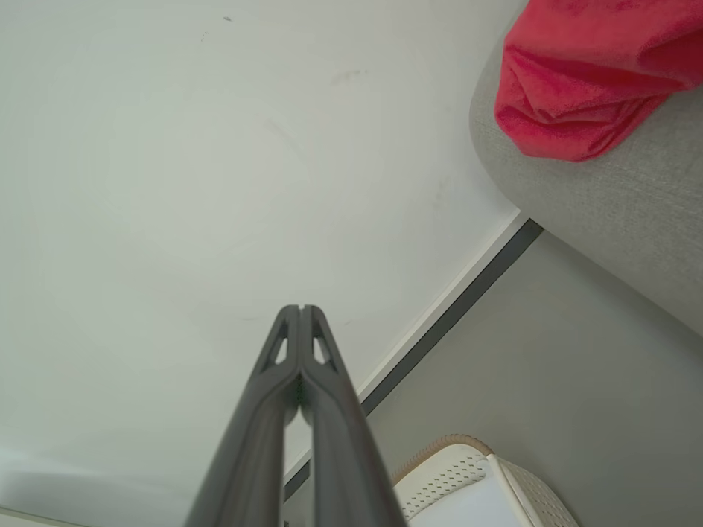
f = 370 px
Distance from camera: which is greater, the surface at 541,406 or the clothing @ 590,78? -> the surface at 541,406
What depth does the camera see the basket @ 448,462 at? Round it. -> around 48 cm
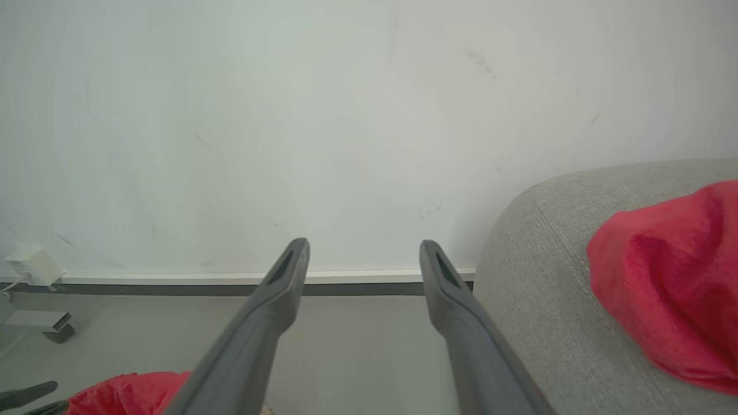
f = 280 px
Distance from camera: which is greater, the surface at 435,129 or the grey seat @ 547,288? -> the surface at 435,129
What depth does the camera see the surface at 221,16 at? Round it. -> around 35 cm
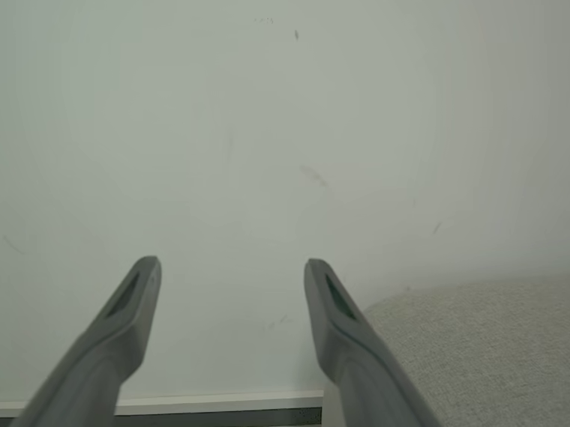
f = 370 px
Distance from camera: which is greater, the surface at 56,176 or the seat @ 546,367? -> the surface at 56,176
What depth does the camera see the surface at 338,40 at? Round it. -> around 43 cm
